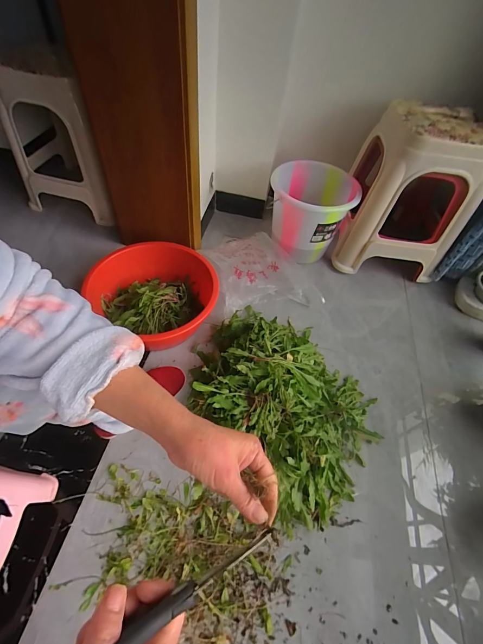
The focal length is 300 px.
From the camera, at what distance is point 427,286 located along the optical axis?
44.43 inches

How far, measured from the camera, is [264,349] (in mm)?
787

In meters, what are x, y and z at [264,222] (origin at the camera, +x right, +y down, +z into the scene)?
(0.096, -0.414, 1.260)

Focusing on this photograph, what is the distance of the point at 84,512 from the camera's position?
64.6cm

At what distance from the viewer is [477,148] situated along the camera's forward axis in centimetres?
82.0

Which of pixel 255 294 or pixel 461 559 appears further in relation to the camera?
pixel 255 294

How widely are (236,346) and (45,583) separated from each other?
61.0 cm

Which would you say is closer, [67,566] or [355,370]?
[67,566]

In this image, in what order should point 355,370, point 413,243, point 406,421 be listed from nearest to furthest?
point 406,421 < point 355,370 < point 413,243

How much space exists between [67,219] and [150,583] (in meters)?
1.268

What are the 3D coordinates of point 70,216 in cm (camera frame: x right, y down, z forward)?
(-66.3, -40.7, 117.3)

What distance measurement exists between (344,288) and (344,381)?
402mm

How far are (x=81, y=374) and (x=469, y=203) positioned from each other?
1128 mm

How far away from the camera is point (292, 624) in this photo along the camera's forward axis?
22.16 inches

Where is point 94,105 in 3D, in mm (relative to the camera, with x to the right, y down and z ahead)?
(-397, -583, 815)

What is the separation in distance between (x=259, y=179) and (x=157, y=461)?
0.980m

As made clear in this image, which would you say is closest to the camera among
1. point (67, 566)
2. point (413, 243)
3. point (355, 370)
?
point (67, 566)

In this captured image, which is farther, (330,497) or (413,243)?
(413,243)

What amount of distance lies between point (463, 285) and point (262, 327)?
2.604 ft

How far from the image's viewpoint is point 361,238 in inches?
41.22

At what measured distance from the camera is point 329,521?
666 mm

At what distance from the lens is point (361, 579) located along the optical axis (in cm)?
60.9

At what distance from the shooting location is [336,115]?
3.484ft
